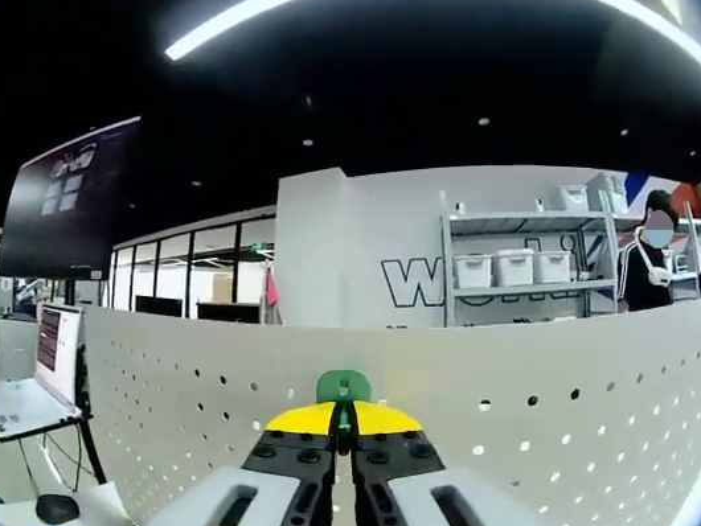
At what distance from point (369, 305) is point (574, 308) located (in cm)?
208.0

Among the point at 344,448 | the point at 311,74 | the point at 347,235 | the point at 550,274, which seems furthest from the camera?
the point at 347,235

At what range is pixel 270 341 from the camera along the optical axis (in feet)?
0.491

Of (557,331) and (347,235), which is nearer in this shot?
(557,331)

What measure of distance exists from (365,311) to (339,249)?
25.42 inches

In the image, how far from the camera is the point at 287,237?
2.847m

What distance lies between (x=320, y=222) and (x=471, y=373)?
2.736 m

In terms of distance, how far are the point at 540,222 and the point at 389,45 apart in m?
1.873

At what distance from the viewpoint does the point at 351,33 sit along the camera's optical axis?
1500 millimetres

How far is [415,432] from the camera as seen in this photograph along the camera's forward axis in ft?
0.257

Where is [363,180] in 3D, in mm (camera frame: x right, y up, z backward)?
(139, 885, -2910)

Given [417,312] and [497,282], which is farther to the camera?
[417,312]

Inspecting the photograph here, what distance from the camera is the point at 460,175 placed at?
2.603 metres

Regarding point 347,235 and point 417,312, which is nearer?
point 417,312

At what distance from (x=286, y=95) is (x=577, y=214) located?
2697 millimetres

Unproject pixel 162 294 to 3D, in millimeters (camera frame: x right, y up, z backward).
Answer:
(-3346, -532, -4150)

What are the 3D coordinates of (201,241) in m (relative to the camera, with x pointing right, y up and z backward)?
(-2.361, 0.364, -4.008)

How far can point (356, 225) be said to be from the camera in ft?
9.276

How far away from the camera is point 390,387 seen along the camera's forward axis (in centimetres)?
12.7

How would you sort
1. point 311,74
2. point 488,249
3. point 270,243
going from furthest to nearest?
1. point 270,243
2. point 488,249
3. point 311,74

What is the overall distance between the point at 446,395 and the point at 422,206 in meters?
2.707

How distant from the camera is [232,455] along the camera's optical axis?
5.76 inches

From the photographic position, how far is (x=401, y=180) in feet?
9.143
